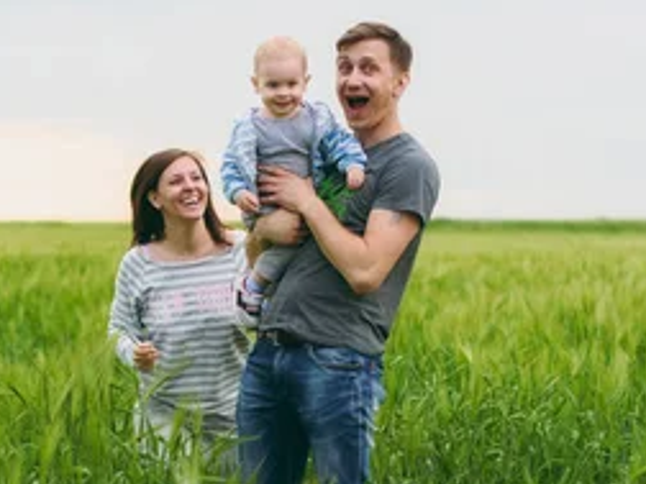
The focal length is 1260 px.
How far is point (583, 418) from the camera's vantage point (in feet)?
15.8

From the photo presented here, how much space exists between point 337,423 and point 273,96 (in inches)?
35.5

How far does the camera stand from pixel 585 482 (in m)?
4.40

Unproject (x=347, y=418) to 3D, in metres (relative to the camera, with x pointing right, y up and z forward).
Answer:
(0.06, -0.47, 3.33)

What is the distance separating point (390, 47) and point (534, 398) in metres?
2.17

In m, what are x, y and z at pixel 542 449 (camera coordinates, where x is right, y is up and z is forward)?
(0.77, -0.74, 4.54)

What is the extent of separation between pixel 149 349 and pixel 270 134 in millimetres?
809

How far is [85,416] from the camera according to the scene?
3.69m

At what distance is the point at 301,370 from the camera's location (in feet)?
11.1

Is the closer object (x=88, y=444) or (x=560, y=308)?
(x=88, y=444)

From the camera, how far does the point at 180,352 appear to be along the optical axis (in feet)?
13.4

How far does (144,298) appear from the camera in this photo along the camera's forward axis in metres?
4.17

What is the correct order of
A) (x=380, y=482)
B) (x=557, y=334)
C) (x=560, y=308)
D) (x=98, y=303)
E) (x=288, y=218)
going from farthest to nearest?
(x=98, y=303) → (x=560, y=308) → (x=557, y=334) → (x=380, y=482) → (x=288, y=218)

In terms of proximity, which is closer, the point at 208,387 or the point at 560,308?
the point at 208,387

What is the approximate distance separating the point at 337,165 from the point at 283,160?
149 mm

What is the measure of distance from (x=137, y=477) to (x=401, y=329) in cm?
409

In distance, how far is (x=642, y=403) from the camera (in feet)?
16.8

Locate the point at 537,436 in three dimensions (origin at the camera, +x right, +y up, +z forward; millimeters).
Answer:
(767, -704, 4619)

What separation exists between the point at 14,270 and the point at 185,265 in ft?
32.7

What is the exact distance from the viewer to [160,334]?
4.10 meters

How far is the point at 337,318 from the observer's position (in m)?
3.37

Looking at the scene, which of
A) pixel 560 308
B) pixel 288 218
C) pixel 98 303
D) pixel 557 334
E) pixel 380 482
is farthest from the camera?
pixel 98 303

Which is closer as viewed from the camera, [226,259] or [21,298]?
[226,259]
